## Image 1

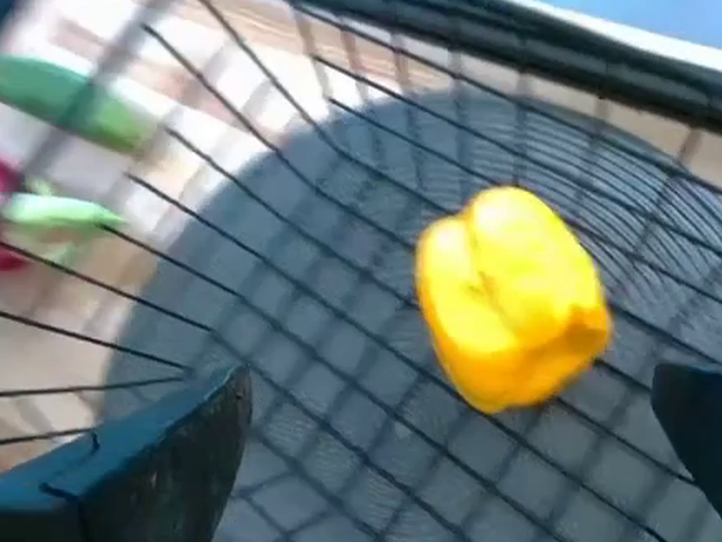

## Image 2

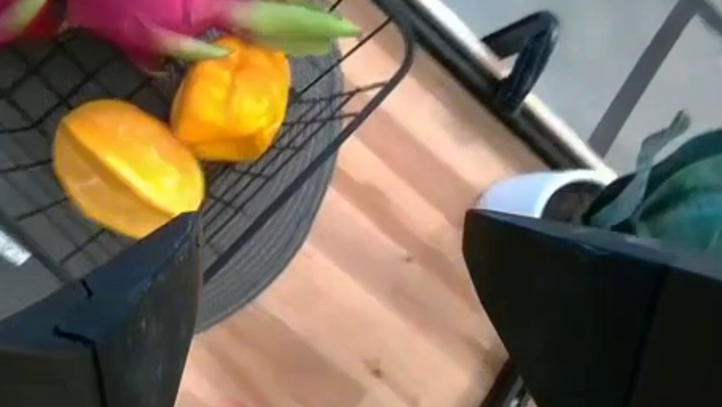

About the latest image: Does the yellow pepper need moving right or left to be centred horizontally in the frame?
right
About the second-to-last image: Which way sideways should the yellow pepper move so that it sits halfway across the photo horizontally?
left
